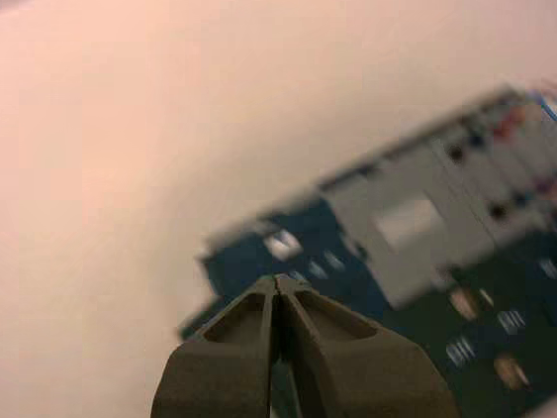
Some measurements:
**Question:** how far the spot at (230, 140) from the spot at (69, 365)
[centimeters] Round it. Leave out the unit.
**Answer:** 27

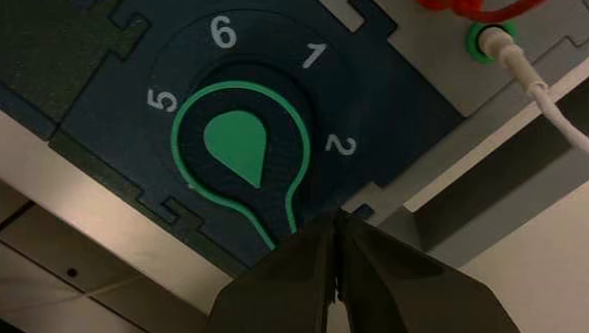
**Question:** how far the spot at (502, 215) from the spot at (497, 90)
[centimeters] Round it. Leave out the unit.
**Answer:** 5

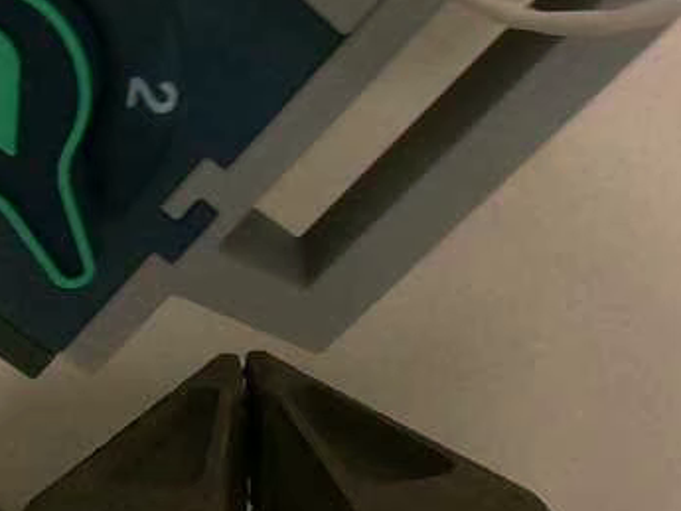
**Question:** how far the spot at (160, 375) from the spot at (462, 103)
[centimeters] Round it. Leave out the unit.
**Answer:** 16

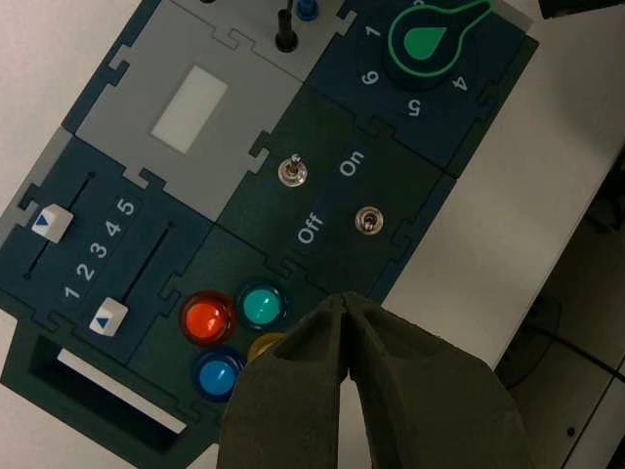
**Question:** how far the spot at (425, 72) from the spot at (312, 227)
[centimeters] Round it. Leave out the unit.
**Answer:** 11

